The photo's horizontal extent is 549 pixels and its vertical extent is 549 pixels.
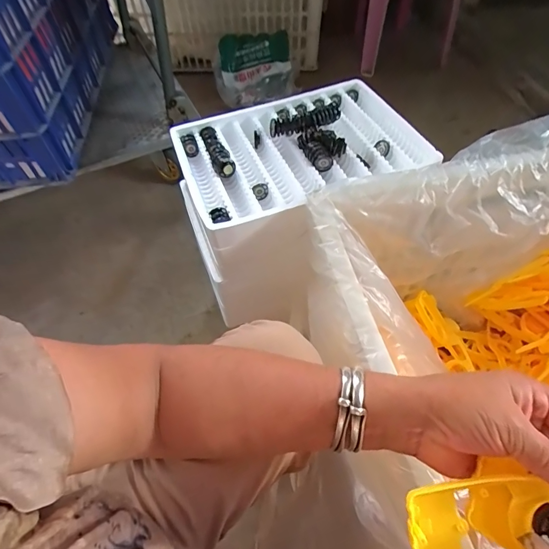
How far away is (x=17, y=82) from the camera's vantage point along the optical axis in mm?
673

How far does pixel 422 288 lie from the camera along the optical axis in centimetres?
70.4

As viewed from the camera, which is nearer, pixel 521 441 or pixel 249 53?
pixel 521 441

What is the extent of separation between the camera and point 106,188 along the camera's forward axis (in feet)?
3.484

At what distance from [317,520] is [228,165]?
16.75 inches

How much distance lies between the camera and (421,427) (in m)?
0.226

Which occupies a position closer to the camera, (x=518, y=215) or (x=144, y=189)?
(x=518, y=215)

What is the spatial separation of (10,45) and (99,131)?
301mm

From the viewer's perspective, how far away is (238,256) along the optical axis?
0.509m

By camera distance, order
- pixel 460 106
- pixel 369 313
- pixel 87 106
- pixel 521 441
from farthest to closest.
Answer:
pixel 460 106 > pixel 87 106 > pixel 369 313 > pixel 521 441

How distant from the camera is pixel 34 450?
18.5 cm

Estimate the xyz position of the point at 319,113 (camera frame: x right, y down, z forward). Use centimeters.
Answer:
(6.9, -24.5, 55.5)

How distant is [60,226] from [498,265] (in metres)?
1.162

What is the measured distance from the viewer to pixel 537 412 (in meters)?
0.228

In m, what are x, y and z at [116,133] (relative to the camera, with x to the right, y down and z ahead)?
(-0.415, -0.371, 0.957)

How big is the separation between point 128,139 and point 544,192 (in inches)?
35.72

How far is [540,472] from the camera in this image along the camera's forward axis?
203mm

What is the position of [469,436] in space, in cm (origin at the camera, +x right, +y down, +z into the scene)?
(11.3, 9.4, 21.1)

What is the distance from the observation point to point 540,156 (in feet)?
1.581

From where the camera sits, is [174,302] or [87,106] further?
[87,106]

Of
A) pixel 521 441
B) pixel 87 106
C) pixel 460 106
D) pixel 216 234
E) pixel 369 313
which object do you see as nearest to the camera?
pixel 521 441

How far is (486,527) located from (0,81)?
906mm

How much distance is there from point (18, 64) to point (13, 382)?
2.390ft
